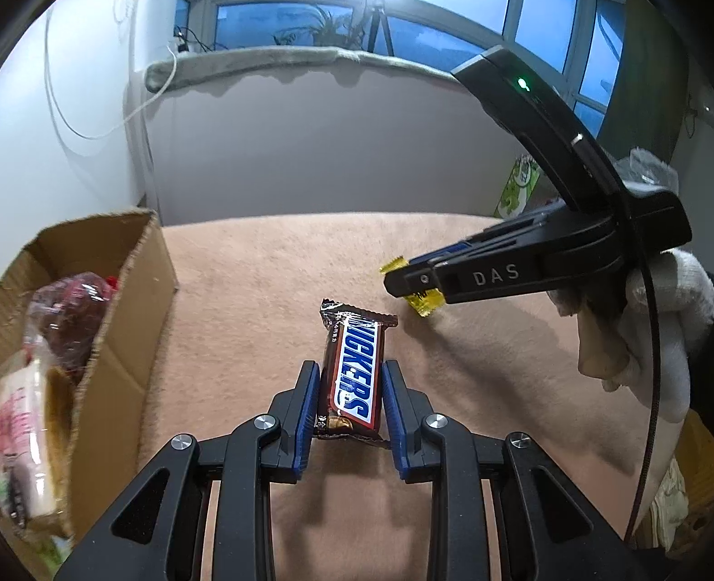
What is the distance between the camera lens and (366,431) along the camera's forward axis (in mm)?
97

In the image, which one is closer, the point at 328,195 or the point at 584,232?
the point at 584,232

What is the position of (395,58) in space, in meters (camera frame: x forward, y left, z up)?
(0.486, -0.094, 0.548)

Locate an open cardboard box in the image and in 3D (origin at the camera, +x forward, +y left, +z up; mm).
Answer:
(129, 286), at (109, 117, 3)

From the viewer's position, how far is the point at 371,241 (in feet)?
0.847

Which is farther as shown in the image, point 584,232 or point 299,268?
point 299,268

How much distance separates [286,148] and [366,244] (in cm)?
47.3

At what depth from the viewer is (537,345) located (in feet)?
0.665

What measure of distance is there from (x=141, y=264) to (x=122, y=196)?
19.89 inches

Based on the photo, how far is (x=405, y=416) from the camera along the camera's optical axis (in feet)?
0.271

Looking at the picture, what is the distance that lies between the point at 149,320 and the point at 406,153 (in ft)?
2.332

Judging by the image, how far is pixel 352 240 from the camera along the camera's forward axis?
0.254m

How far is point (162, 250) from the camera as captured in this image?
0.503 feet

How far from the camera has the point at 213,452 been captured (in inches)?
2.57

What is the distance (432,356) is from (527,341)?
9.6 centimetres

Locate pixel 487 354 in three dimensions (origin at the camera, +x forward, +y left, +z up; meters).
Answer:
(0.189, -0.098, -0.047)

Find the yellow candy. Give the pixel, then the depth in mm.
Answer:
(426, 304), 188 mm

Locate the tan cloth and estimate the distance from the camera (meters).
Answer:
(265, 277), 0.206 meters

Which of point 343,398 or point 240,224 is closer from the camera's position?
point 343,398

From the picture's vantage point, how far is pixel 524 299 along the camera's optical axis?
242 millimetres

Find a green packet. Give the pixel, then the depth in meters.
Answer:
[522,186], 0.774 meters
